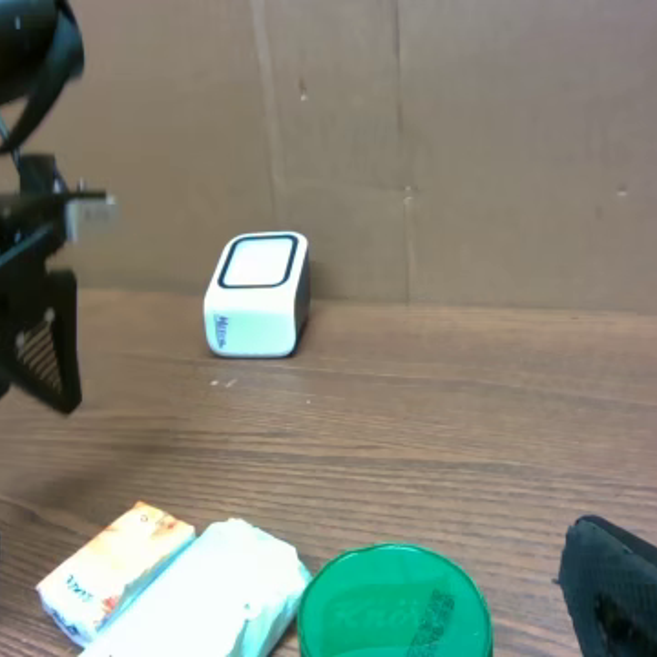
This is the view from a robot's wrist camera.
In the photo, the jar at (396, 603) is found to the right of the gripper.
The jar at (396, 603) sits 20.5 centimetres from the camera.
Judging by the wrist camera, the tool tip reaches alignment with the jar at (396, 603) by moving down.
